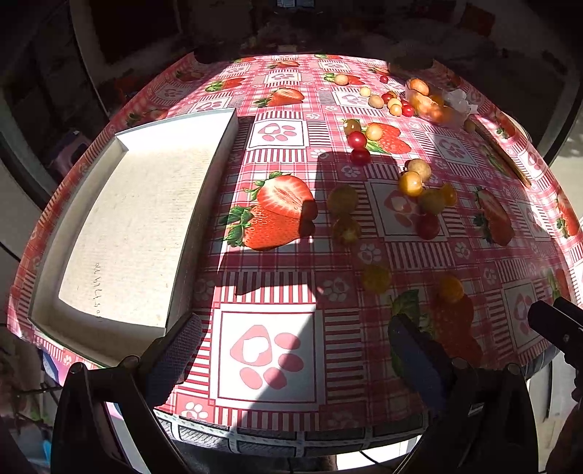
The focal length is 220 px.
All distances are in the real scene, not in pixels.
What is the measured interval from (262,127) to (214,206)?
13.5cm

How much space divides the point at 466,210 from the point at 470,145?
180 mm

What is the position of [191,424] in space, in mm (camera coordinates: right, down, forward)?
(-68, 117, 104)

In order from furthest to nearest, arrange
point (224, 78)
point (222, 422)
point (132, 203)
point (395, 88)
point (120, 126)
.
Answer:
point (224, 78) → point (395, 88) → point (120, 126) → point (132, 203) → point (222, 422)

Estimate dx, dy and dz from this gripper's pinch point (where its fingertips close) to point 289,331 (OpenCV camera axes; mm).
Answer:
(-2, 19, 9)

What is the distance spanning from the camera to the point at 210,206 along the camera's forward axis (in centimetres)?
18.0

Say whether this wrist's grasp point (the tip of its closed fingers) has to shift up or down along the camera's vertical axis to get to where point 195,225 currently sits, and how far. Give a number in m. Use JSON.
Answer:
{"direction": "up", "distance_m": 0.052}

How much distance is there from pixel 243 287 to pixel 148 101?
44.7 cm

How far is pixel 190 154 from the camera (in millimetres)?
233

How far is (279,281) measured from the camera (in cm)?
15.7

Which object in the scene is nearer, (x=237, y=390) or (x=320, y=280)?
(x=237, y=390)

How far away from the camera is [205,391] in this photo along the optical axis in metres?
0.119

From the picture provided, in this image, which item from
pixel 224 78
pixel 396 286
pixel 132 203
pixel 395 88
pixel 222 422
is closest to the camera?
pixel 222 422

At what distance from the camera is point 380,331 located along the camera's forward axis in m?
0.137

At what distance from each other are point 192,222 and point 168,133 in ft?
0.660

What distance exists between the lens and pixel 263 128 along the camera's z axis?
0.830 feet

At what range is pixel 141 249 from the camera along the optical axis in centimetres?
16.7

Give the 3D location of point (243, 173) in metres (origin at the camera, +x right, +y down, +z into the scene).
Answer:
(-0.050, -0.075, 0.212)

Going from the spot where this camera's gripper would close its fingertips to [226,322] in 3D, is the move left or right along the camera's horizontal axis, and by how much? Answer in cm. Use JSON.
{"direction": "left", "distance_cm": 4.5}

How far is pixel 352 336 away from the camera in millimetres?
137

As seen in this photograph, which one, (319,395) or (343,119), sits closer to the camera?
(319,395)

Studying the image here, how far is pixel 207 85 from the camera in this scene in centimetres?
37.6

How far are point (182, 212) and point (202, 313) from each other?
0.097m

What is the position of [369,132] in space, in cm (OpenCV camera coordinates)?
(9.0, -13.8, 23.0)

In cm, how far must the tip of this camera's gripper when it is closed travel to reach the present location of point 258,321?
2.9

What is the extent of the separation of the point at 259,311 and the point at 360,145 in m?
0.194
